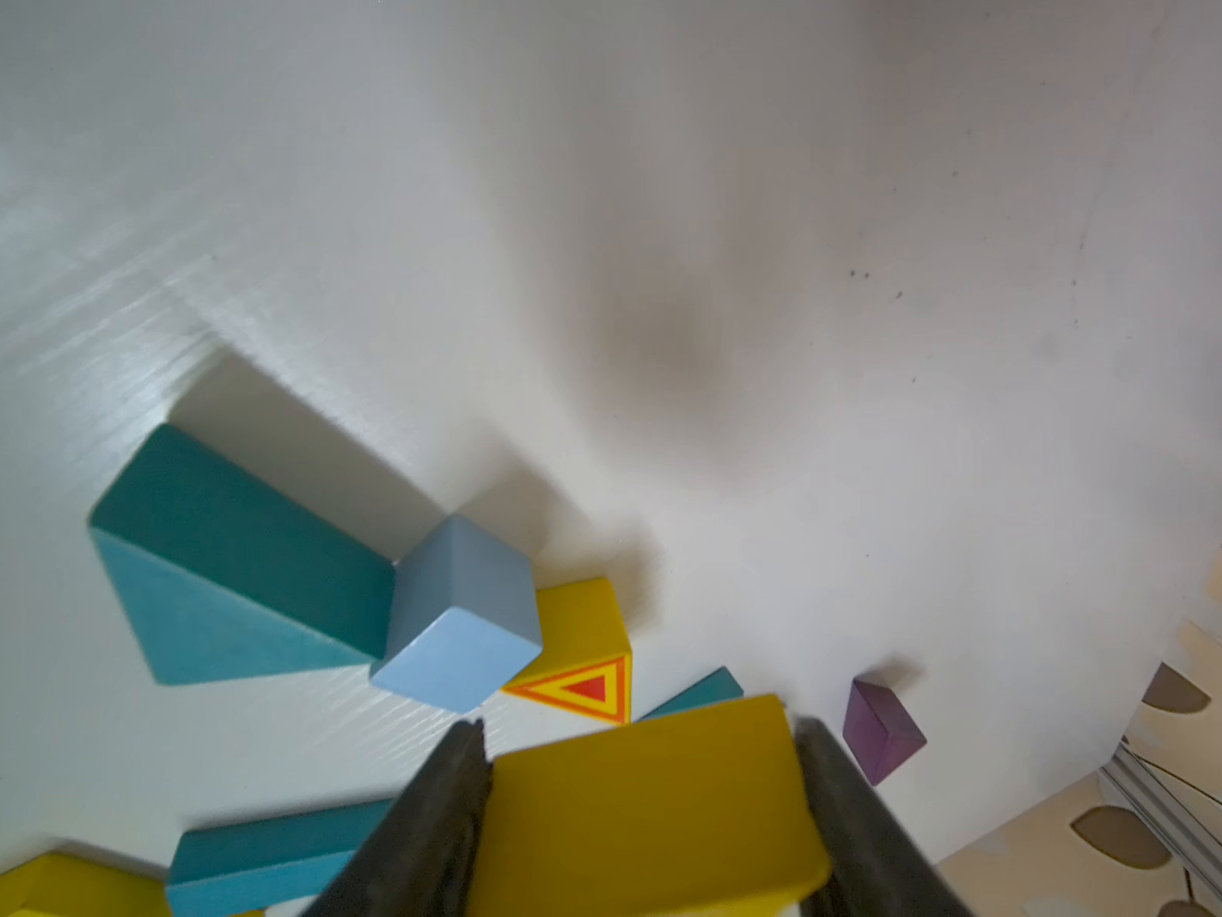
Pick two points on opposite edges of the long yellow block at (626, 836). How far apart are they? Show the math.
Physical size ≈ 5.1 cm
Opposite edges: (474, 872), (804, 796)
Size in the image = √((804 - 474)² + (872 - 796)²) = 339 px
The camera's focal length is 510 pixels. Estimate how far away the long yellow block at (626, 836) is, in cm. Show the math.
Distance from the camera = focal length · physical size / size in the image = 510 · 5.1 / 339 = 7.7 cm
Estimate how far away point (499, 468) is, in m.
0.133
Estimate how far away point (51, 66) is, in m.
0.074
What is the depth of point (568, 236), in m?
0.108
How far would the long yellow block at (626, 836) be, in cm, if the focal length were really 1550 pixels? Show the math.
Distance from the camera = focal length · physical size / size in the image = 1550 · 5.1 / 339 = 23.3 cm
